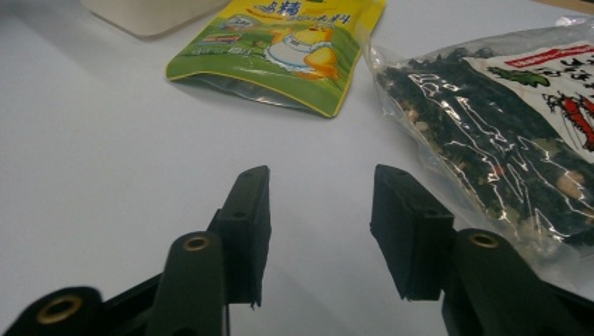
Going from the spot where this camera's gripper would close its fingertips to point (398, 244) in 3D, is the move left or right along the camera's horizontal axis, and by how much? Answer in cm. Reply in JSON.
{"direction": "right", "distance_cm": 1.8}

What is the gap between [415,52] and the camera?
269mm

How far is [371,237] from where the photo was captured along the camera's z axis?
159 millimetres

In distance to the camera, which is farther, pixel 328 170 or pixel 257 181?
pixel 328 170

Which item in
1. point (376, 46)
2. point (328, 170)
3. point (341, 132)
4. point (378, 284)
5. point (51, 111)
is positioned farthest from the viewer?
point (376, 46)

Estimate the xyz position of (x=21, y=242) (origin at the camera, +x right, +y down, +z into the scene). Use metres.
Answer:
(-0.148, 0.040, 0.163)

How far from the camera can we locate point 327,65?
0.230 m

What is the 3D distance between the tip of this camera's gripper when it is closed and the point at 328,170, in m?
0.077

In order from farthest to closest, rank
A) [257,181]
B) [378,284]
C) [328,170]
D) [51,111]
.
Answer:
[51,111], [328,170], [378,284], [257,181]

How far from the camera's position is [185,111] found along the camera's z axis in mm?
228

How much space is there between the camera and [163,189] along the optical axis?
7.19 inches

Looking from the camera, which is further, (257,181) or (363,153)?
(363,153)

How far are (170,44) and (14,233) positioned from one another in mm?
201

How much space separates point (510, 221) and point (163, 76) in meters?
0.263

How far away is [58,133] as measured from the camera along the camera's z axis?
21.6cm

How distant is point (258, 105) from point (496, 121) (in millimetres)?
154

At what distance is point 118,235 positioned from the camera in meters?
0.164

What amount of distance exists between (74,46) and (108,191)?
19.8 centimetres

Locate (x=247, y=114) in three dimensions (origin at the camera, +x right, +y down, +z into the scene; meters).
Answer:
(-0.036, -0.039, 0.223)

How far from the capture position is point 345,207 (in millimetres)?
171

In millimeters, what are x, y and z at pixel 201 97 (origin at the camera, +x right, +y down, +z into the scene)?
(-75, -55, 238)

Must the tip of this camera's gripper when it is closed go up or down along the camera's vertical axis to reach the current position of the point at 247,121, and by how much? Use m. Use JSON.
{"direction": "up", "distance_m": 0.040}

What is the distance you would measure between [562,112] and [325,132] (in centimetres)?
13.4

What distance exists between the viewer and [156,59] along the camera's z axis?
0.274m

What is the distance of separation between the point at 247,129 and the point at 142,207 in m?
0.083

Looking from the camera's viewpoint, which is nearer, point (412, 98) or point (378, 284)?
point (378, 284)

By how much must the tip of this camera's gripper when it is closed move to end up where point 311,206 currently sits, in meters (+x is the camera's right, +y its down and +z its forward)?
(0.000, 0.015, 0.060)
